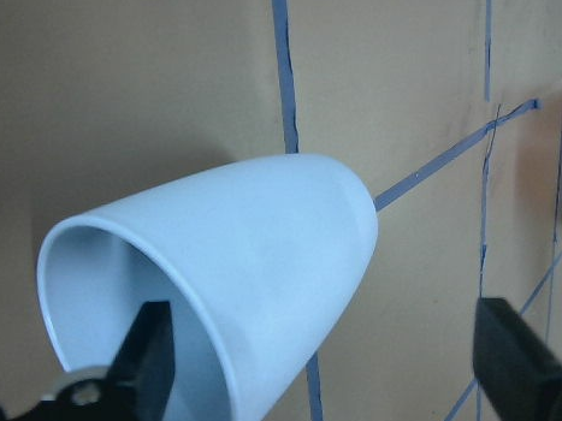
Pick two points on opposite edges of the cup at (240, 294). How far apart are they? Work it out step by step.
Real size ≈ 7.2 cm
Edge pixels: (118, 201), (314, 351)
Size in pixels = √((314 - 118)² + (351 - 201)²) = 247 px
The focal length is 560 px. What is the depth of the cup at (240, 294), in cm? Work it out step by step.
Distance = focal length × real size / size in pixels = 560 × 7.2 / 247 = 16.3 cm
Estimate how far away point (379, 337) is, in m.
0.360
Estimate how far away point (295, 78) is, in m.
0.256
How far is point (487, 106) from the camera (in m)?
0.446
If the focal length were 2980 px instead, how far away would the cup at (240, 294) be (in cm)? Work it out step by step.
Distance = focal length × real size / size in pixels = 2980 × 7.2 / 247 = 86.9 cm
